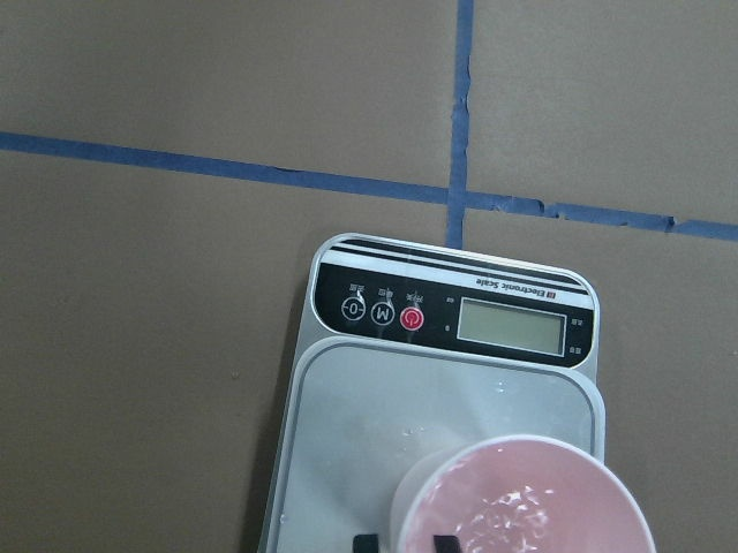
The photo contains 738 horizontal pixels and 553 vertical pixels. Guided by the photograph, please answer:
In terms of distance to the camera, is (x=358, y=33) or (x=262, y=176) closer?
(x=262, y=176)

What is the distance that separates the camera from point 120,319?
27.5 centimetres

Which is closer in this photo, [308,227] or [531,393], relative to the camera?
[531,393]

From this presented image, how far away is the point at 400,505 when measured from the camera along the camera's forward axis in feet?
0.740

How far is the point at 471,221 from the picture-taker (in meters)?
0.300

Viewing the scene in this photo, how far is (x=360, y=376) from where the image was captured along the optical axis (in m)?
0.244

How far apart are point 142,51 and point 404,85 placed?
15.2 centimetres

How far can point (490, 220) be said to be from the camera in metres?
0.301

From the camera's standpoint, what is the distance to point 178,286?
0.280 meters

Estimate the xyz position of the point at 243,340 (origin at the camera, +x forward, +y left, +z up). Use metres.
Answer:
(0.277, 0.065, -0.031)

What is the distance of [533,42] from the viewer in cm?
32.8

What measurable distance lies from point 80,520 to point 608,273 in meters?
0.299

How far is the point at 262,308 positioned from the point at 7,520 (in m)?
0.154

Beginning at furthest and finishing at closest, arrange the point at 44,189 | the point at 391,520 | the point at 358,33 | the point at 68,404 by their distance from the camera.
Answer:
the point at 358,33 → the point at 44,189 → the point at 68,404 → the point at 391,520

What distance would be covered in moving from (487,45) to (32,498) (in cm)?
34.5

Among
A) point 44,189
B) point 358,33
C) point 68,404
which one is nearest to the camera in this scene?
point 68,404

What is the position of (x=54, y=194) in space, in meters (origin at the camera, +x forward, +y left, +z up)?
(0.286, 0.168, 0.046)

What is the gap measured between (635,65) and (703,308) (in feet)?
0.504

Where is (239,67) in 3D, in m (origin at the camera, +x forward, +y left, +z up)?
(0.309, 0.075, 0.122)

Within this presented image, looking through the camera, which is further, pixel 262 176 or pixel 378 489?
pixel 262 176

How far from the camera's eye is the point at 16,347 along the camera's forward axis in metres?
0.268

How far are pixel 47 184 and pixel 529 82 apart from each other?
27.9 centimetres

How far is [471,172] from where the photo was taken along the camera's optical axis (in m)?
0.307
